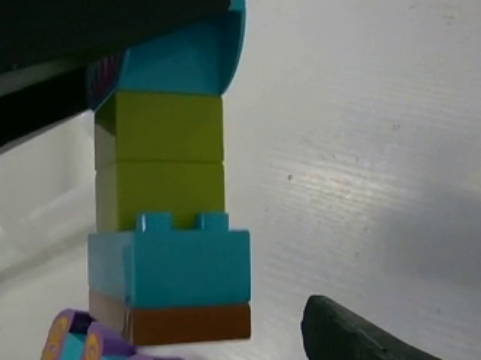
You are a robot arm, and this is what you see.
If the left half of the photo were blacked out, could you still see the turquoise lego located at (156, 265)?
no
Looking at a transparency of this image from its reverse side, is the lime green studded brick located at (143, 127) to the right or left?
right
